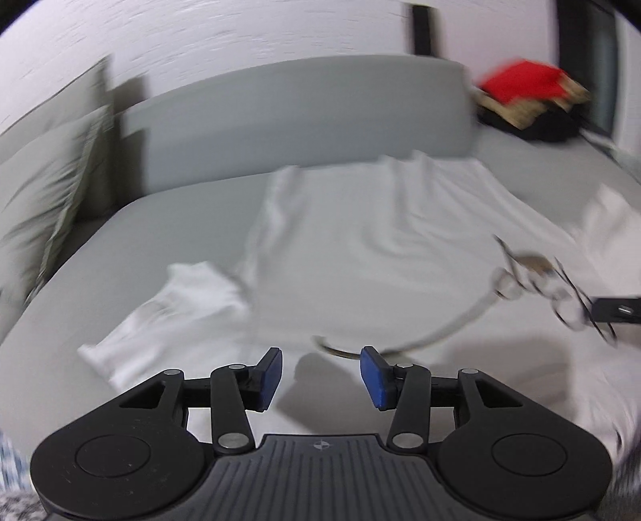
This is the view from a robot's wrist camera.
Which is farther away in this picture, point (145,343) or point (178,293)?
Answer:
point (178,293)
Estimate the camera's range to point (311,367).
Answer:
about 9 in
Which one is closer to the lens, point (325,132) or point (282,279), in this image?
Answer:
point (282,279)
